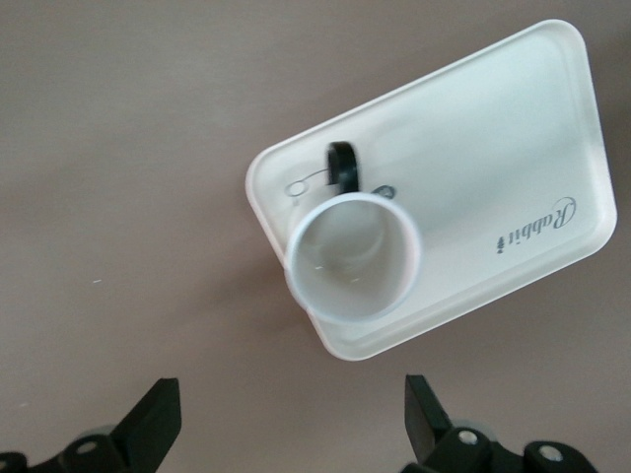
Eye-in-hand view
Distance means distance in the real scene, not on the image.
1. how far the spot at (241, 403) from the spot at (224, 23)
about 0.344 m
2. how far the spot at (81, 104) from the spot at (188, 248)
about 0.139 m
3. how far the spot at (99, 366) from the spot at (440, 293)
about 0.332 m
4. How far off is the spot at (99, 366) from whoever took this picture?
about 0.355 m
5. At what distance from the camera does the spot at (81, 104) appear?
about 0.295 m
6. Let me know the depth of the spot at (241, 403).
about 0.383 m
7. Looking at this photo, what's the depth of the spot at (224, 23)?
about 0.291 m
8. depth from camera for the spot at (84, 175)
about 0.309 m
